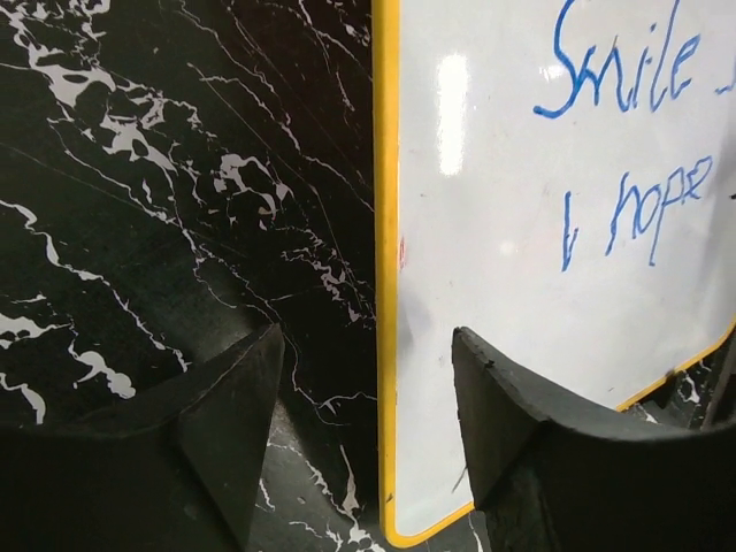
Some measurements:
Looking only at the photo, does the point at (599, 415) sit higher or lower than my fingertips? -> lower
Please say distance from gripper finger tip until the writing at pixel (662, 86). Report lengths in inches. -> 6.7 inches
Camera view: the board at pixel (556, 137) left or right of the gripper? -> right
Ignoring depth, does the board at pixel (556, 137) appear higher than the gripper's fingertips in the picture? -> yes
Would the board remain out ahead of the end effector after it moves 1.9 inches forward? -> yes
